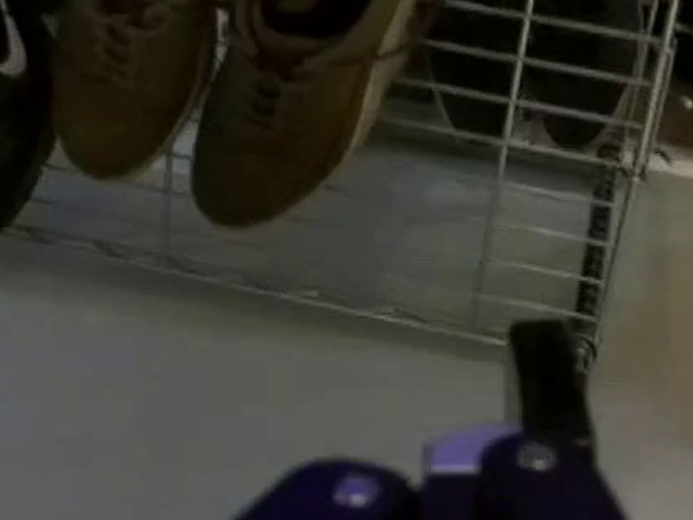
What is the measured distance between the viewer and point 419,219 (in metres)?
1.082

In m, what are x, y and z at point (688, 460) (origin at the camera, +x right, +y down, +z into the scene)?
(0.232, 0.136, 0.814)

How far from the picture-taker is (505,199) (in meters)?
1.130

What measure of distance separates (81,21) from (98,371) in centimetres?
22.4

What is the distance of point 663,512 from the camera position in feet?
2.495

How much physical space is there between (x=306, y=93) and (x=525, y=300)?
0.287 meters

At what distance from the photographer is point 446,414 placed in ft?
2.664

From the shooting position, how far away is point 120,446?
2.467 feet

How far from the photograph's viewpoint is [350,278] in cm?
97.4

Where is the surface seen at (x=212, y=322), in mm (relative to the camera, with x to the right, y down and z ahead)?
(-94, 45, 899)

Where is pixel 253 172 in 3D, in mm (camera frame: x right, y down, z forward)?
(-58, -56, 800)

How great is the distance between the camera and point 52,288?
0.922 m

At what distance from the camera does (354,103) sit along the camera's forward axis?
30.19 inches

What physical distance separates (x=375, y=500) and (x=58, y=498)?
0.625 meters

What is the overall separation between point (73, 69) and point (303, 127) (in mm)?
157

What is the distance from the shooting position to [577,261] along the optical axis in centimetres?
102.0

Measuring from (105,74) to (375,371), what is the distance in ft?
0.865

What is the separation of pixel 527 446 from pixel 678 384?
81.2 cm
